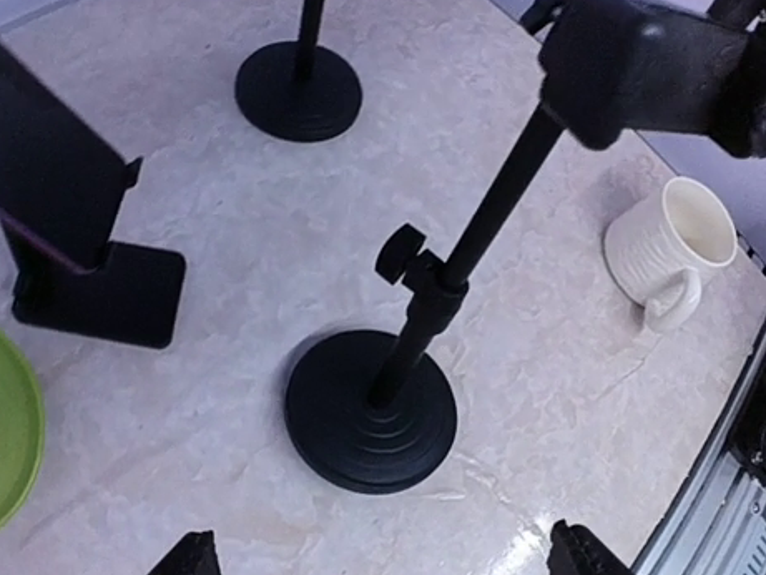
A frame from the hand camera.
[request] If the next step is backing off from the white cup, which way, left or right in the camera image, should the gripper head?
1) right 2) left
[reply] 2
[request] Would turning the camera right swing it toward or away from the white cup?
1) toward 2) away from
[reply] 1
